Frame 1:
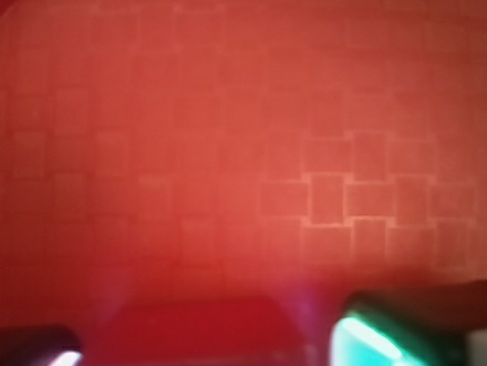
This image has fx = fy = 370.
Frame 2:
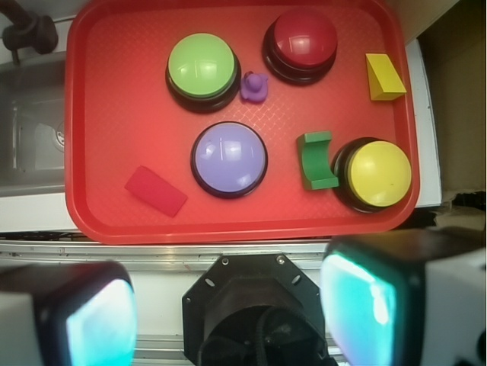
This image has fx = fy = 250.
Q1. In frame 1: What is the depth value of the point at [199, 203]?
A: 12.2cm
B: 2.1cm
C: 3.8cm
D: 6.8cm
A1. D

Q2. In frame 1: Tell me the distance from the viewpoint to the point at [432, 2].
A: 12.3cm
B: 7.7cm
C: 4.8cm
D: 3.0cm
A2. B

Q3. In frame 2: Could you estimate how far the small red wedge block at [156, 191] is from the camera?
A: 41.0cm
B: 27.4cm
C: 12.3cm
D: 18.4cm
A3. B

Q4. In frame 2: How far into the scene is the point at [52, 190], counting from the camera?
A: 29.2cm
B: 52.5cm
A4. A

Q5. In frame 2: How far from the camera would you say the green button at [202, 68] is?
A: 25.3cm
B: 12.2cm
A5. A

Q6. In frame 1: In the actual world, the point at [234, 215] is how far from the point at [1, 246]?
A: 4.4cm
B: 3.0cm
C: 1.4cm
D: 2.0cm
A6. A

